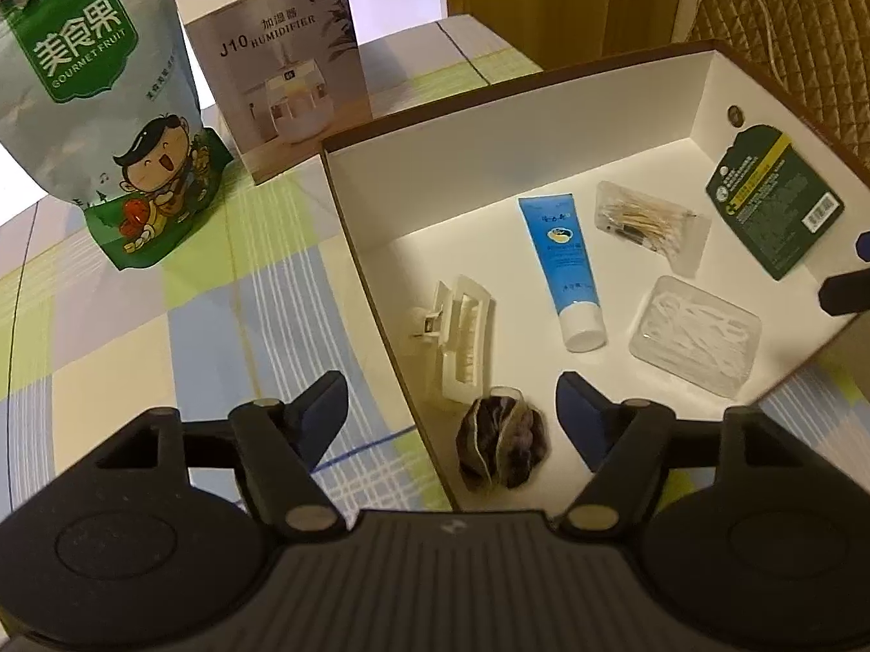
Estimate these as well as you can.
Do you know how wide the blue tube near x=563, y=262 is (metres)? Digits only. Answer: 0.033
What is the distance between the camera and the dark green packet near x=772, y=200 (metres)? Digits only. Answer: 0.320
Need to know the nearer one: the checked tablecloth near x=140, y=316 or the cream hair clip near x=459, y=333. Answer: cream hair clip
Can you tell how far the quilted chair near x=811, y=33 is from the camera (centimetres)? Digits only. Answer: 48.8
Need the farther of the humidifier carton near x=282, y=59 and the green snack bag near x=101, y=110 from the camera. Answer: humidifier carton
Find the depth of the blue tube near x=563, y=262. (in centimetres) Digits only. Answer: 32.9
